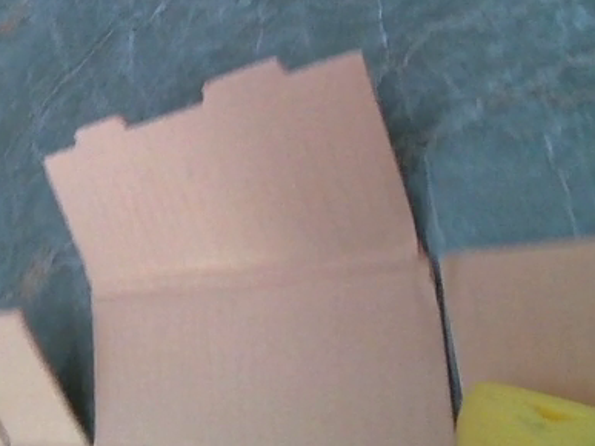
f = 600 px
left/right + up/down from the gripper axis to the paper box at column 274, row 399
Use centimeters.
right: 1.3, down: 2.6

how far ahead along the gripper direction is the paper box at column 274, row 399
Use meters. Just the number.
0.028

